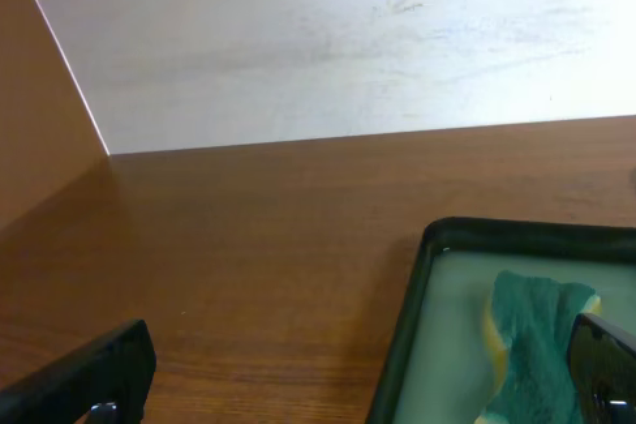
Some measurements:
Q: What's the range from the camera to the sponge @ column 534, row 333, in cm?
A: 25.6 cm
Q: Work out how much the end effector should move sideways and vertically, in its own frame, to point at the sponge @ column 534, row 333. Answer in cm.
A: 10.5 cm right, 11.9 cm down
